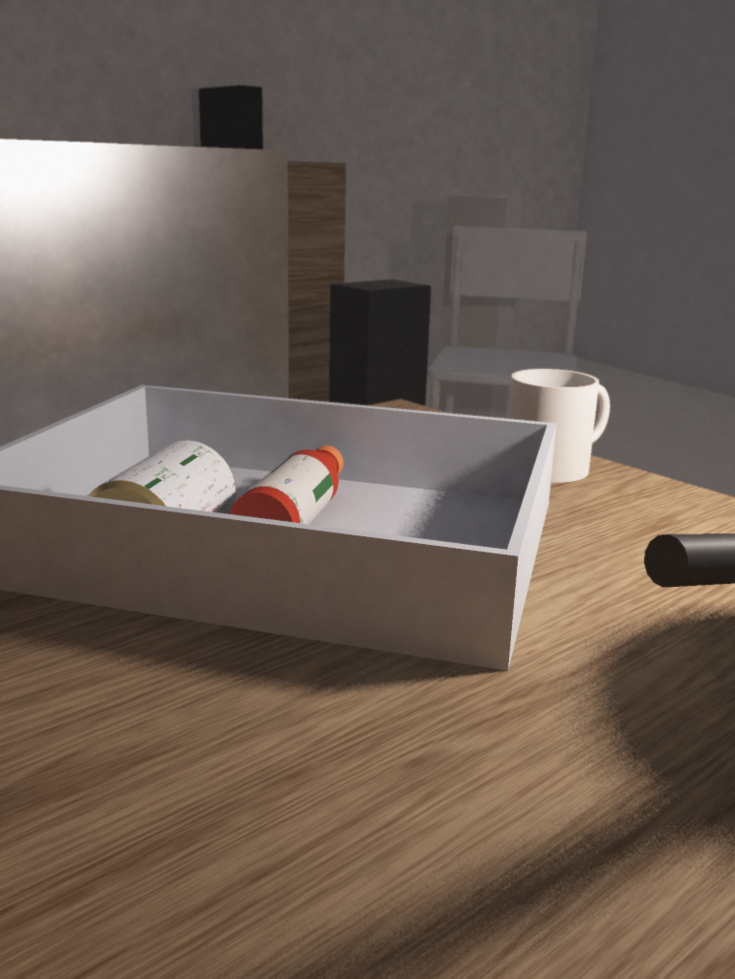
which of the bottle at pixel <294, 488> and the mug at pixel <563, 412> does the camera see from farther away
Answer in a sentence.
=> That would be the mug.
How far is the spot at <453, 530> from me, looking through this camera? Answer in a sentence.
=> It's 29.2 inches away.
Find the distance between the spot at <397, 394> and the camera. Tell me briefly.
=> Close to 93.5 inches.
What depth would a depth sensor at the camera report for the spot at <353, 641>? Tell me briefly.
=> Roughly 22.2 inches from the viewpoint.
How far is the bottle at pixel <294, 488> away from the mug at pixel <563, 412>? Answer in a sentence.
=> My estimate is 11.6 inches.
